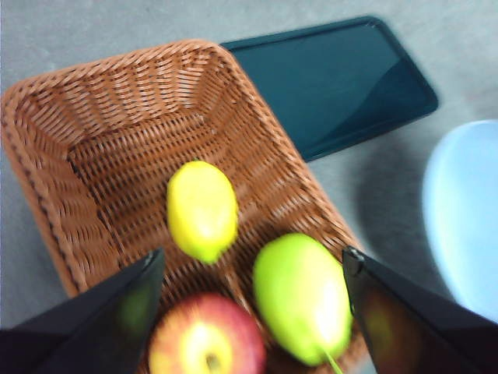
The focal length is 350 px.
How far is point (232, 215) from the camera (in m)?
0.273
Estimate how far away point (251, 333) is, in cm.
23.0
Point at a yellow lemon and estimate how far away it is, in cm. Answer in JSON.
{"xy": [202, 209], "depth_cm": 26.3}
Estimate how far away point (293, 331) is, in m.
0.233
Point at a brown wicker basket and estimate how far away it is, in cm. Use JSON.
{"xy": [117, 101], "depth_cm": 31.4}
